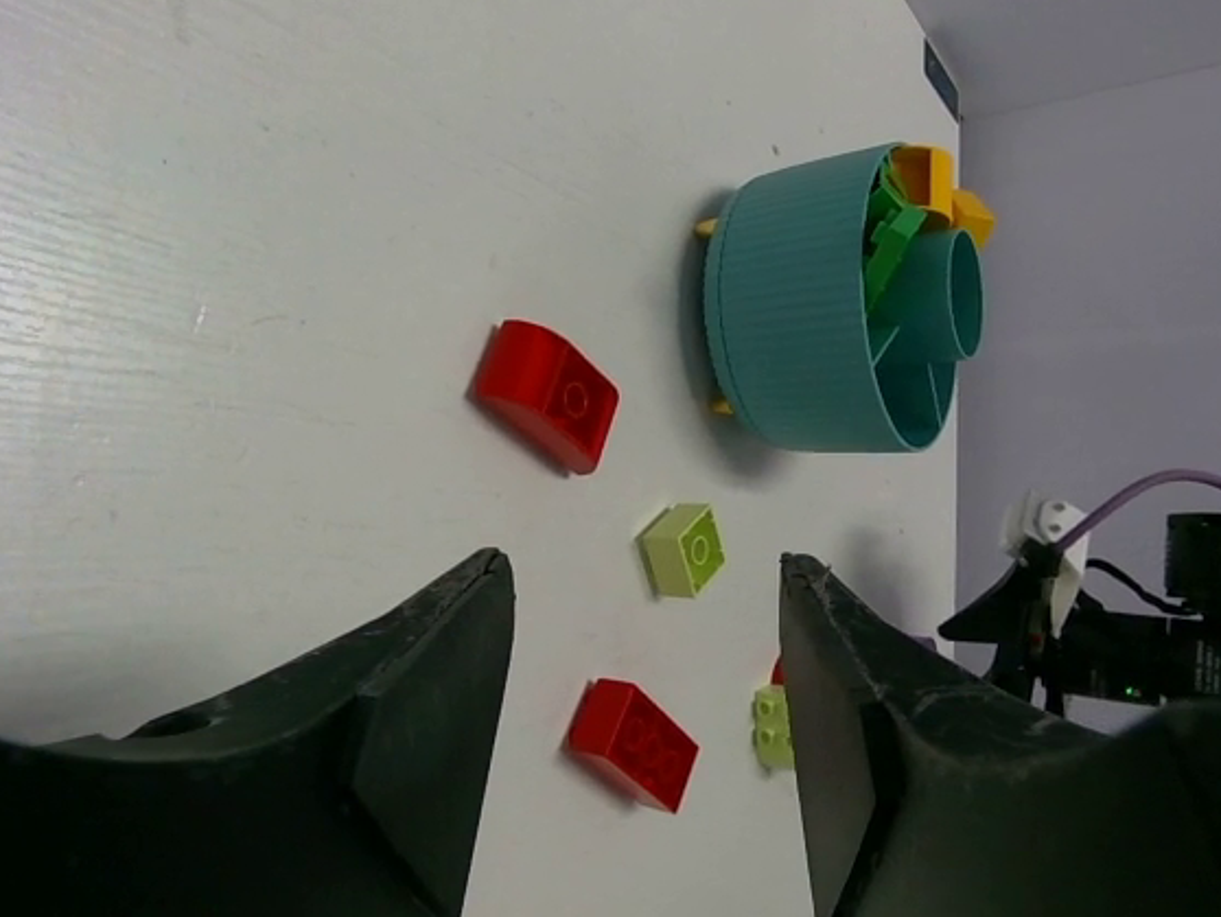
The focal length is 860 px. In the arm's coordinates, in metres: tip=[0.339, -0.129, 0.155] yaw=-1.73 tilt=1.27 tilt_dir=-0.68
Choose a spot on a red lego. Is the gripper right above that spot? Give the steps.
Red lego: at (539, 379)
Where the gripper would land: (197, 562)
Offset right in the picture ≈ 0.104 m
Offset up in the picture ≈ 0.064 m
Picture right, in the arm's axes = (cos(yaw), sin(yaw)) = (cos(-1.73), sin(-1.73)) = (-0.159, -0.987)
Picture up, in the arm's axes = (-sin(yaw), cos(yaw)) = (0.987, -0.159)
Move = offset right * picture right + offset up * picture up = 0.104 * (-0.159, -0.987) + 0.064 * (0.987, -0.159) = (0.047, -0.113) m
Target = tip + move = (0.339, -0.129) + (0.047, -0.113) = (0.386, -0.242) m
Length of the move = sqrt(0.047^2 + (-0.113)^2) = 0.122 m
Lined up (within 0.02 m)? 0.122 >= 0.02, so no
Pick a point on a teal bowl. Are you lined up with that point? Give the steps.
Teal bowl: at (819, 377)
Where the gripper would land: (197, 562)
Offset right in the picture ≈ 0.229 m
Offset up in the picture ≈ 0.080 m
Picture right, in the arm's axes = (cos(yaw), sin(yaw)) = (cos(-1.73), sin(-1.73)) = (-0.159, -0.987)
Picture up, in the arm's axes = (-sin(yaw), cos(yaw)) = (0.987, -0.159)
Move = offset right * picture right + offset up * picture up = 0.229 * (-0.159, -0.987) + 0.080 * (0.987, -0.159) = (0.043, -0.239) m
Target = tip + move = (0.339, -0.129) + (0.043, -0.239) = (0.382, -0.368) m
Length of the move = sqrt(0.043^2 + (-0.239)^2) = 0.243 m
Lined up (within 0.02 m)? 0.243 >= 0.02, so no
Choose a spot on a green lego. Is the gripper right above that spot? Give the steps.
Green lego: at (679, 543)
Where the gripper would land: (197, 562)
Offset right in the picture ≈ 0.196 m
Offset up in the picture ≈ 0.007 m
Picture right, in the arm's axes = (cos(yaw), sin(yaw)) = (cos(-1.73), sin(-1.73)) = (-0.159, -0.987)
Picture up, in the arm's axes = (-sin(yaw), cos(yaw)) = (0.987, -0.159)
Move = offset right * picture right + offset up * picture up = 0.196 * (-0.159, -0.987) + 0.007 * (0.987, -0.159) = (-0.024, -0.195) m
Target = tip + move = (0.339, -0.129) + (-0.024, -0.195) = (0.315, -0.324) m
Length of the move = sqrt((-0.024)^2 + (-0.195)^2) = 0.196 m
Lined up (within 0.02 m)? 0.196 >= 0.02, so no
